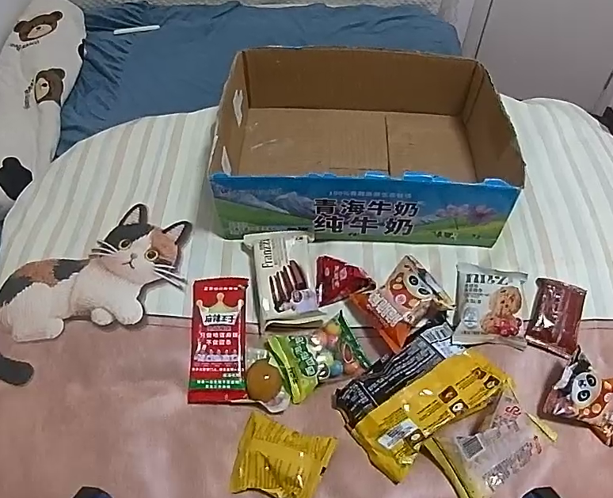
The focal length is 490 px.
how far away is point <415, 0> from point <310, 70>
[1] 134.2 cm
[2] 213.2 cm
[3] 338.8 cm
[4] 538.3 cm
[1]
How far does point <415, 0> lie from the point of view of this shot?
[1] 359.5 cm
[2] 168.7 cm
[2]
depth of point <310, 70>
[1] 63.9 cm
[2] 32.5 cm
[1]
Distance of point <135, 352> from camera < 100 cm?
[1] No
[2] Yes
[2]
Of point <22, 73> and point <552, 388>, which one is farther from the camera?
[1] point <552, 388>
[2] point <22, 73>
[2]
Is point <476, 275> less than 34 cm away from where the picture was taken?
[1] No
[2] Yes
[1]
